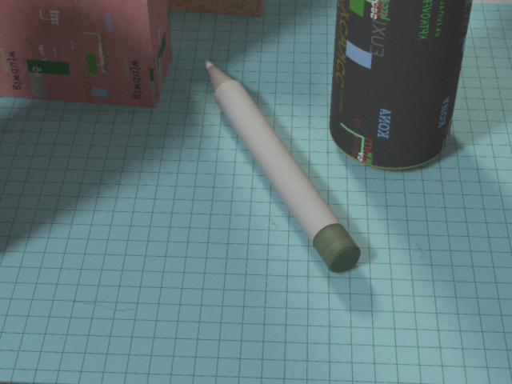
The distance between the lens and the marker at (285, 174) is 41.9 centimetres.
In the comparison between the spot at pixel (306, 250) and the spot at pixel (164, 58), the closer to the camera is the spot at pixel (306, 250).
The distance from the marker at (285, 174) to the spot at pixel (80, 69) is 11.0 centimetres.
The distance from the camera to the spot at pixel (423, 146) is 42.9 centimetres.
